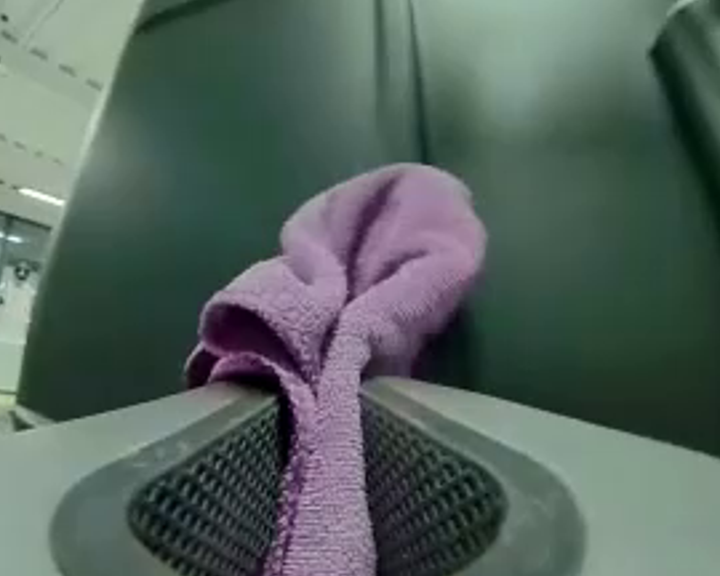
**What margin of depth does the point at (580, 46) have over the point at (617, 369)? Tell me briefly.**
It's 2 cm deeper.

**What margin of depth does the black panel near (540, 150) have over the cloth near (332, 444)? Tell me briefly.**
It's 5 cm deeper.

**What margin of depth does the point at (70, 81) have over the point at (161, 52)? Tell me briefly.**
It's 202 cm deeper.

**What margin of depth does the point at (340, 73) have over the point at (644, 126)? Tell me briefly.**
It's 5 cm deeper.

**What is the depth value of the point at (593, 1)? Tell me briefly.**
About 16 cm from the camera.

